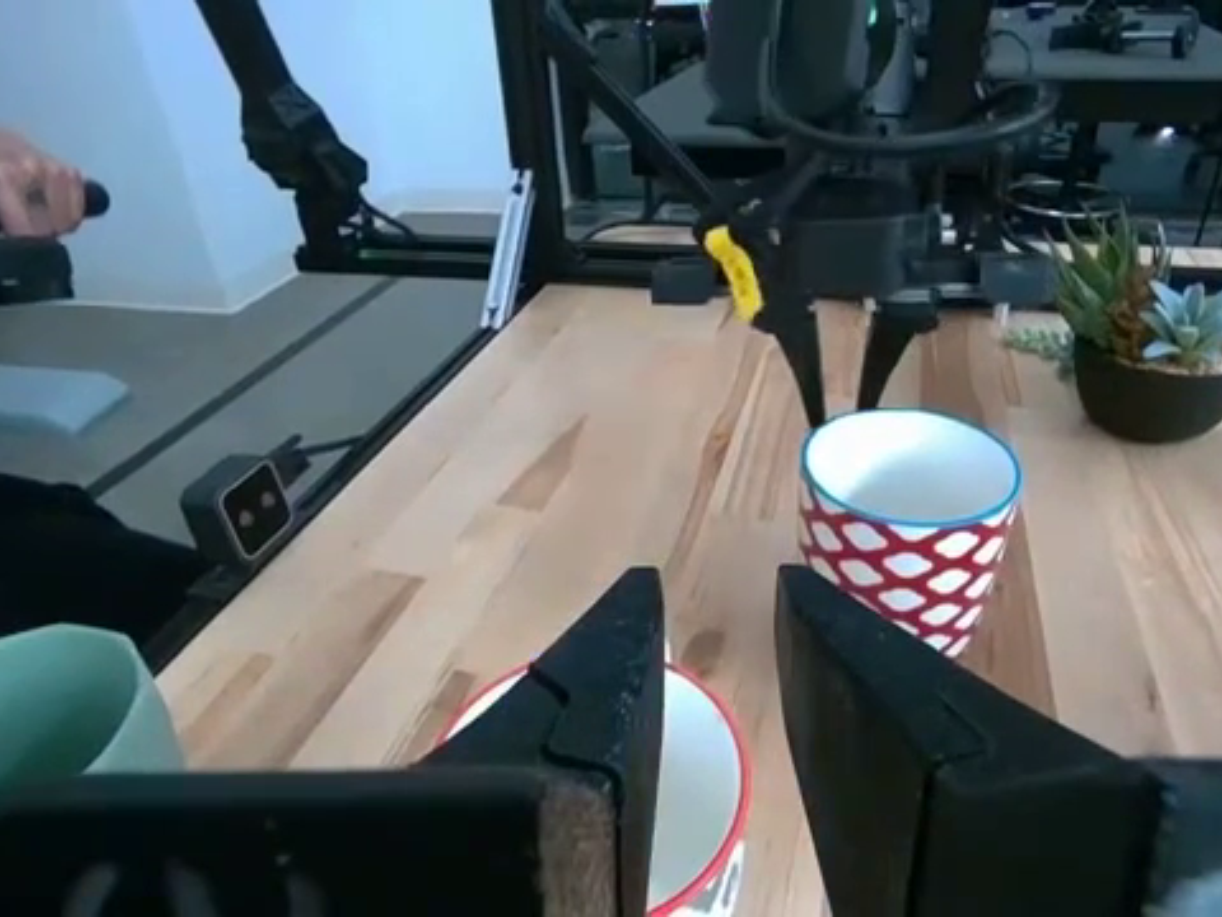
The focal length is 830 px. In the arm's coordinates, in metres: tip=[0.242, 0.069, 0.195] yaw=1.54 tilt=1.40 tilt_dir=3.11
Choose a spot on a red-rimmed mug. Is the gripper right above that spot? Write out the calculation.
Red-rimmed mug: pixel (701, 806)
Going straight down, the gripper lands: below the image
Gap right in the image ~ -0.001 m
Gap up in the image ~ 0.048 m
Image right, in the arm's axes = (cos(yaw), sin(yaw)) = (cos(1.54), sin(1.54)) = (0.031, 1.000)
Image up, in the arm's axes = (-sin(yaw), cos(yaw)) = (-1.000, 0.031)
Move = gap right * image right + gap up * image up = -0.001 * (0.031, 1.000) + 0.048 * (-1.000, 0.031) = (-0.048, 0.000) m
New position = tip + move = (0.242, 0.069) + (-0.048, 0.000) = (0.194, 0.069) m
Length of the move = sqrt((-0.048)**2 + 0.000**2) = 0.048 m
Lined up (within 0.02 m)? 0.048 >= 0.02, so no
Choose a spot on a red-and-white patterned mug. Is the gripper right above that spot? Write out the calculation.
Red-and-white patterned mug: pixel (912, 475)
Going straight down, the gripper lands: below the image
Gap right in the image ~ 0.098 m
Gap up in the image ~ 0.215 m
Image right, in the arm's axes = (cos(yaw), sin(yaw)) = (cos(1.54), sin(1.54)) = (0.031, 1.000)
Image up, in the arm's axes = (-sin(yaw), cos(yaw)) = (-1.000, 0.031)
Move = gap right * image right + gap up * image up = 0.098 * (0.031, 1.000) + 0.215 * (-1.000, 0.031) = (-0.212, 0.105) m
New position = tip + move = (0.242, 0.069) + (-0.212, 0.105) = (0.030, 0.174) m
Length of the move = sqrt((-0.212)**2 + 0.105**2) = 0.237 m
Lined up (within 0.02 m)? 0.237 >= 0.02, so no
